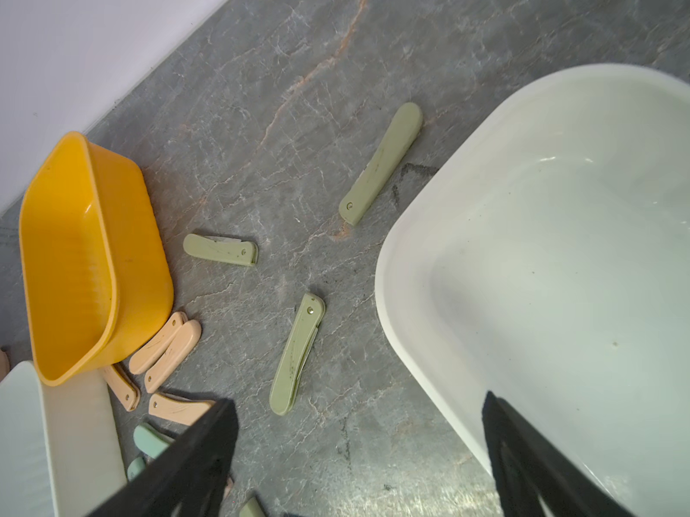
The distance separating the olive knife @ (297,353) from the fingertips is 6.0 inches.
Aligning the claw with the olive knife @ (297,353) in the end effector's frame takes 1.9 inches left and 3.5 inches down.
